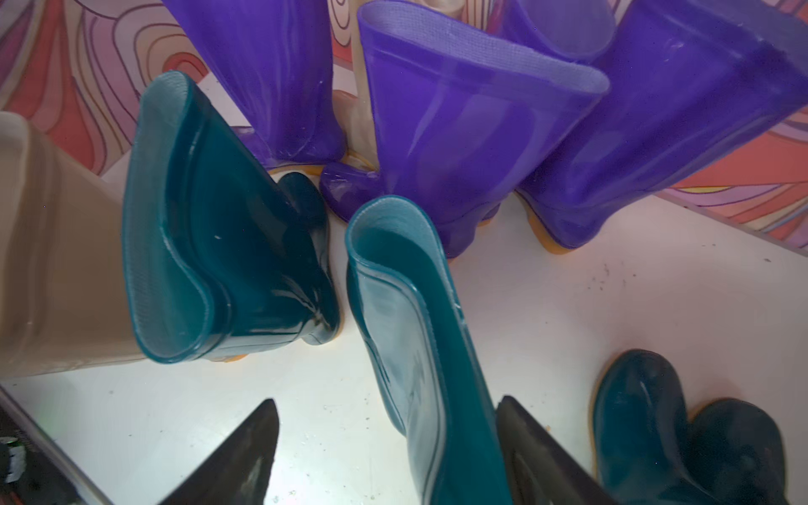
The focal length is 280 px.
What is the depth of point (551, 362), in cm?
36.9
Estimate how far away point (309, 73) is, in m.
0.333
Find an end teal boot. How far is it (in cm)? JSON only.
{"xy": [405, 304], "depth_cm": 14.6}
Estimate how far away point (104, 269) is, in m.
0.191
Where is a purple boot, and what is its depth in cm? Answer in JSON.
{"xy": [475, 102], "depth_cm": 20.7}
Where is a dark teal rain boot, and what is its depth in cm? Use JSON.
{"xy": [638, 409], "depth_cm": 30.0}
